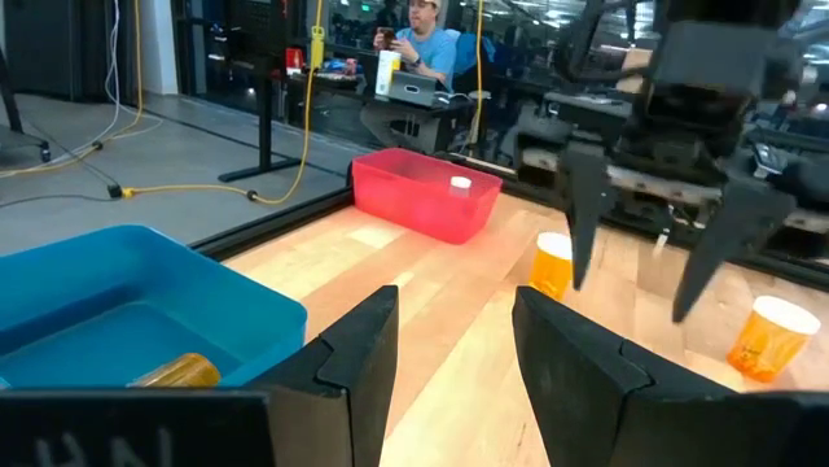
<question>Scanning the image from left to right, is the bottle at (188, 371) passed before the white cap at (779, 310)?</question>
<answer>Yes</answer>
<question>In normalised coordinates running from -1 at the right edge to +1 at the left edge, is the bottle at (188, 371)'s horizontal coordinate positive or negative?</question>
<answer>Positive</answer>
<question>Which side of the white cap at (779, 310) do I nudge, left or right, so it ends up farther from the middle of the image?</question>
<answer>Left</answer>
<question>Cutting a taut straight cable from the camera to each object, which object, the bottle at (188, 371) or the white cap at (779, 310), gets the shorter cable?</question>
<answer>The bottle</answer>
